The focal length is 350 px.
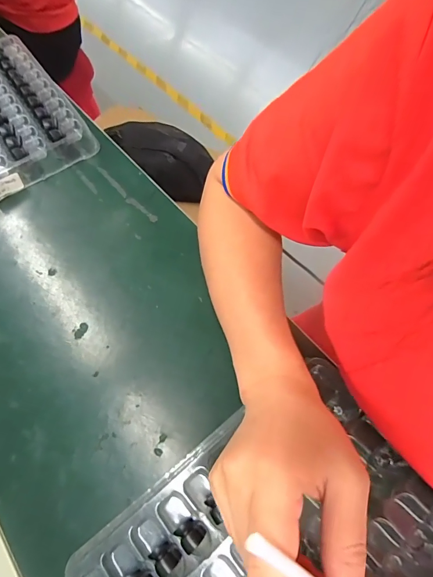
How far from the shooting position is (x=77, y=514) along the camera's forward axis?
250 mm

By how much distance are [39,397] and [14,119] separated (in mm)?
348

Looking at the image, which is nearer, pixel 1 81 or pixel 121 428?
pixel 121 428

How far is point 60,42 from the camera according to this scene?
96.2 cm

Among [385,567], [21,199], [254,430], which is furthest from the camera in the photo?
[21,199]

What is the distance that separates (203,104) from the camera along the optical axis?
6.541 ft

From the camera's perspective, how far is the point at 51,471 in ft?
0.864

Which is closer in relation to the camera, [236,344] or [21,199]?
[236,344]

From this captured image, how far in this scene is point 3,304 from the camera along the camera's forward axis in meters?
0.329

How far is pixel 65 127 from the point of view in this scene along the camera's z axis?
0.412 meters

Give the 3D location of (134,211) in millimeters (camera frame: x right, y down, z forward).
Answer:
(-96, -85, 387)

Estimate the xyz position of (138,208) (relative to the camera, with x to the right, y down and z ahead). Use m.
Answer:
(-0.092, -0.089, 0.389)

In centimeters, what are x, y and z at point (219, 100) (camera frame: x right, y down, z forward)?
(-1.2, -99.2, 196.1)

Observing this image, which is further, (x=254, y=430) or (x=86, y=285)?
(x=86, y=285)

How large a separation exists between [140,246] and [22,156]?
0.599 ft

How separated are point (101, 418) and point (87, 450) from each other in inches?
1.09

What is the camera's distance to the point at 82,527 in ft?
0.805

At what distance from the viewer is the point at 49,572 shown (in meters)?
0.229

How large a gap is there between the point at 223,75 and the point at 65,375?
197.4 cm

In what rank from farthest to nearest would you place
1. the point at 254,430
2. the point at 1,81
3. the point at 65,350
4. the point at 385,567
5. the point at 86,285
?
the point at 1,81 → the point at 86,285 → the point at 65,350 → the point at 385,567 → the point at 254,430

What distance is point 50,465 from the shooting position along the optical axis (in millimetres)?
265

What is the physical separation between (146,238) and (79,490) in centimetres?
24.8

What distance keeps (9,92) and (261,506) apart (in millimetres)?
541
